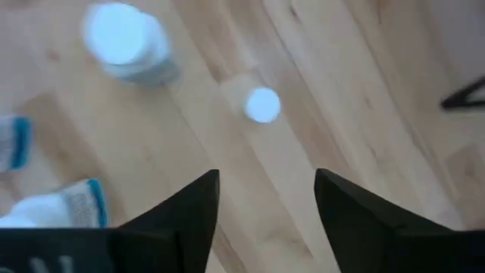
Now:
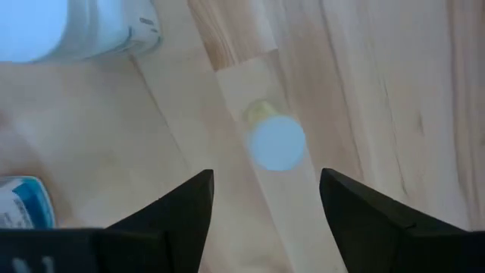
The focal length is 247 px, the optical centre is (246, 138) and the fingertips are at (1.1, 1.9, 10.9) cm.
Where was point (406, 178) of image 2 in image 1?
[372, 143]
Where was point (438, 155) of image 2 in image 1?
[390, 123]
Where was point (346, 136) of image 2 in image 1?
[317, 116]
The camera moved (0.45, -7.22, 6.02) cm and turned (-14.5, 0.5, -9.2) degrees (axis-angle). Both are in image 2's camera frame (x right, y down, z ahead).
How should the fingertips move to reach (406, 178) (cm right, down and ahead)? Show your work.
Match in image 1: (372, 143)
Lens distortion: small
Without the rotation = (372, 143) rotated by (14.5, -0.5, 9.2) degrees = (374, 100)
Shift in y = 100 - 178 = -78 px
Pixels from centre = 100 - 138 = -38 px
Depth = (focal length * move down - pixels from centre * move ahead) / shift = (247 * (-7.22) - (-38) * 6.02) / (-78) = (-1783.34 - (-228.76)) / (-78) = -1554.58 / (-78) = 19.9 cm
Right of the camera ~ 13.1 cm
Down from the camera ~ 3.2 cm
Offset = (right, down, depth) - fingertips = (13.1, 3.2, 19.9) - (1.1, 1.9, 10.9) = (12.0, 1.3, 9.0) cm
Between the fingers? no
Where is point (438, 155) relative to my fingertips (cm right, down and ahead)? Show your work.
Match in image 1: (390, 123)
Lens distortion: small
Without the rotation = (390, 123) rotated by (14.5, -0.5, 9.2) degrees = (398, 83)
Shift in y = 83 - 155 = -72 px
Pixels from centre = 83 - 138 = -55 px
Depth = (focal length * move down - pixels from centre * move ahead) / shift = (247 * (-7.22) - (-55) * 6.02) / (-72) = (-1783.34 - (-331.1)) / (-72) = -1452.24 / (-72) = 20.2 cm
Right of the camera ~ 15.9 cm
Down from the camera ~ 1.4 cm
Offset = (right, down, depth) - fingertips = (15.9, 1.4, 20.2) - (1.1, 1.9, 10.9) = (14.8, -0.5, 9.3) cm
Between the fingers? no
